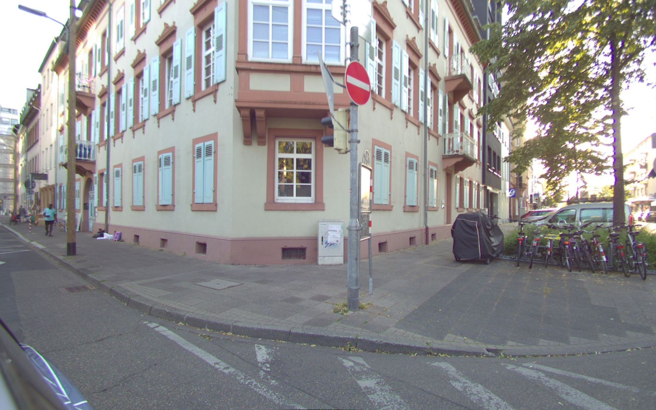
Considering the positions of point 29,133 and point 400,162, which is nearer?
point 400,162

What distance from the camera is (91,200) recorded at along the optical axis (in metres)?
19.2

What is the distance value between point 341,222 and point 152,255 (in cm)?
611

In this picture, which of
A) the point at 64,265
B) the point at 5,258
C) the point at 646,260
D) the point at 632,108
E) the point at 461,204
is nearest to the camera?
the point at 646,260

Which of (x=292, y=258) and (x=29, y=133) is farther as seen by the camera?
(x=29, y=133)

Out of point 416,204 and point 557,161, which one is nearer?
point 416,204

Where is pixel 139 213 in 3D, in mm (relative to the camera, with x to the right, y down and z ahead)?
(-6893, 343, 12812)

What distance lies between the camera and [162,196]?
11.0m

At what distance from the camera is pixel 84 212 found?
1955cm

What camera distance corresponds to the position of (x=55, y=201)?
25.4 metres

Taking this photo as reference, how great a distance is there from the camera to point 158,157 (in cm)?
1147

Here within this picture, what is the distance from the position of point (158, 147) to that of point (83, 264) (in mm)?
4499

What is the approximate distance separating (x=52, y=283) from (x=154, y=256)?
3.10 meters

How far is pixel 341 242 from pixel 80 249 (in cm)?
986

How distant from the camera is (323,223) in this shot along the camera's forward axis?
7957 millimetres

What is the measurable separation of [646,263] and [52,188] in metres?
34.8

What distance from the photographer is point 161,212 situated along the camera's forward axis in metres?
11.4

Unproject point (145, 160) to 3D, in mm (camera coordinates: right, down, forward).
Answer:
(-6425, -1543, 12355)

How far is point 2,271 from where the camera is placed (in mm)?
8238

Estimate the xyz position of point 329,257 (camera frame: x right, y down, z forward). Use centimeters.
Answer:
(15, 122, 795)

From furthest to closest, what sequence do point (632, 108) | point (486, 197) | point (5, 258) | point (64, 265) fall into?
1. point (486, 197)
2. point (632, 108)
3. point (5, 258)
4. point (64, 265)

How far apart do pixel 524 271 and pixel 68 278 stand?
33.3 feet

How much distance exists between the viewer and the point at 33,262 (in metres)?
9.75
